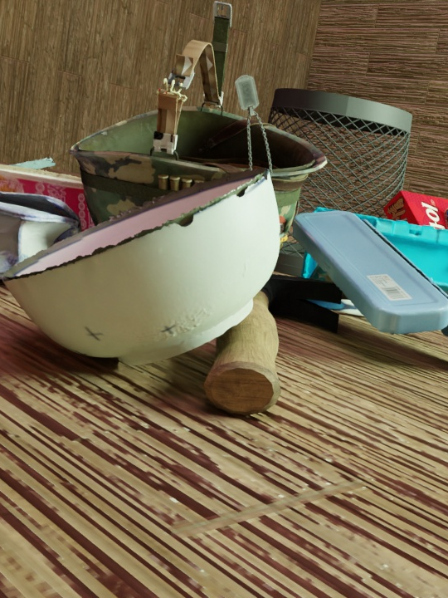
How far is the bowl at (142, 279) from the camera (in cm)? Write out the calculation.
Edge pixels: (23, 309), (277, 202)
Actual size ~ 15.4 cm
Size in pixels = sqrt((277 - 23)**2 + (309 - 202)**2) = 276 px
Focal length ~ 760 px
Distance = focal length * actual size / size in pixels = 760 * 15.4 / 276 = 42.4 cm
